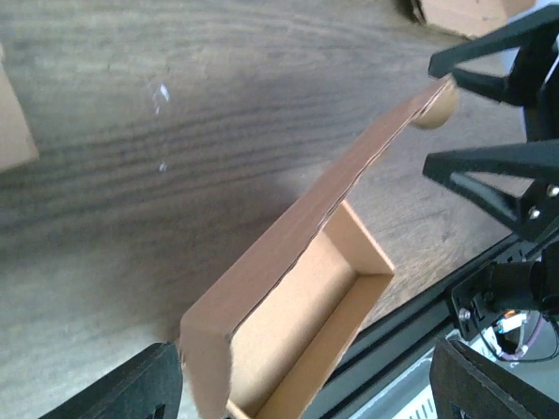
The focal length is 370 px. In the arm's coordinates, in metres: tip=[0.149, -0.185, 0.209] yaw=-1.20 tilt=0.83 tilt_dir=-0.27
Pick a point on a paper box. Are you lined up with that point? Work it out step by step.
Paper box: pixel (17, 147)
Spot straight below the gripper: (149, 324)
Gap right in the picture ≈ -0.086 m
Gap up in the picture ≈ 0.104 m
Picture right, in the arm's axes = (cos(yaw), sin(yaw)) = (cos(-1.20), sin(-1.20)) = (0.362, -0.932)
Picture up, in the arm's axes = (-sin(yaw), cos(yaw)) = (0.932, 0.362)
Move = gap right × picture right + gap up × picture up = -0.086 × (0.362, -0.932) + 0.104 × (0.932, 0.362) = (0.066, 0.118) m
Goal = tip + move = (0.149, -0.185) + (0.066, 0.118) = (0.215, -0.067) m
Length of the move = √(0.066² + 0.118²) = 0.135 m
Lined up (within 0.02 m)? 0.135 ≥ 0.02, so no
